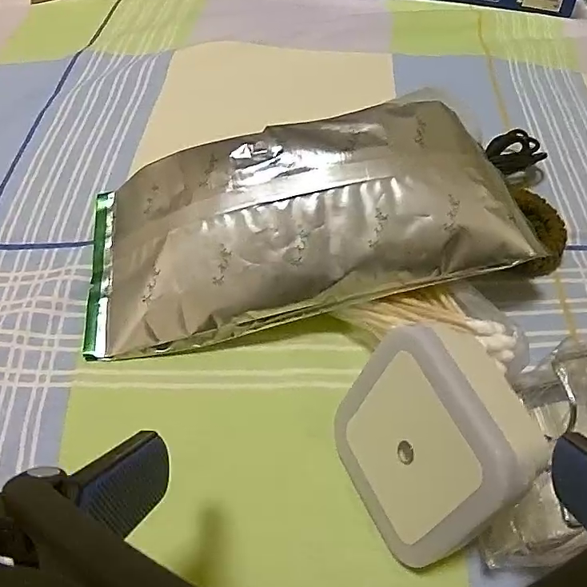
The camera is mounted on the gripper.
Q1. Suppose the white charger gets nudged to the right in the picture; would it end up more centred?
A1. No.

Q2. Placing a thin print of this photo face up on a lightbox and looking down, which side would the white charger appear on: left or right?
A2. Right.

